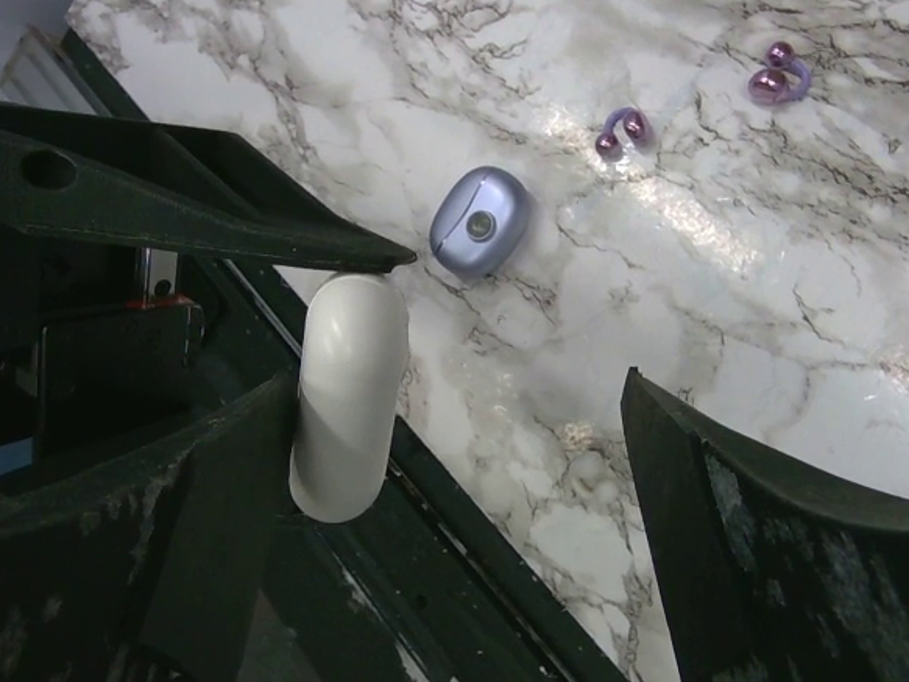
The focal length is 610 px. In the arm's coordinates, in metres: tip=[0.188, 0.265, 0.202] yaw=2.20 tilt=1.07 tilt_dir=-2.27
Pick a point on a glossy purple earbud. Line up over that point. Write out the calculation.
Glossy purple earbud: at (771, 88)
Spot straight below the gripper: (618, 394)
Error right in the image ≈ 0.084 m
Error up in the image ≈ 0.143 m
Image right, in the arm's axes = (cos(yaw), sin(yaw)) = (cos(2.20), sin(2.20)) = (-0.589, 0.808)
Image up, in the arm's axes = (-sin(yaw), cos(yaw)) = (-0.808, -0.589)
Move = error right × image right + error up × image up = 0.084 × (-0.589, 0.808) + 0.143 × (-0.808, -0.589) = (-0.165, -0.016) m
Target = tip + move = (0.188, 0.265) + (-0.165, -0.016) = (0.023, 0.249) m
Distance to move = √((-0.165)² + (-0.016)²) = 0.166 m
Lined up to begin with (within 0.02 m)? 0.166 ≥ 0.02, so no
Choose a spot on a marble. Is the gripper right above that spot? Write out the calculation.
Marble: at (775, 259)
Spot straight below the gripper: (618, 394)
Error right in the image ≈ 0.080 m
Error up in the image ≈ 0.063 m
Image right, in the arm's axes = (cos(yaw), sin(yaw)) = (cos(2.20), sin(2.20)) = (-0.589, 0.808)
Image up, in the arm's axes = (-sin(yaw), cos(yaw)) = (-0.808, -0.589)
Move = error right × image right + error up × image up = 0.080 × (-0.589, 0.808) + 0.063 × (-0.808, -0.589) = (-0.098, 0.028) m
Target = tip + move = (0.188, 0.265) + (-0.098, 0.028) = (0.090, 0.293) m
Distance to move = √((-0.098)² + 0.028²) = 0.102 m
Lined up (within 0.02 m)? 0.102 ≥ 0.02, so no
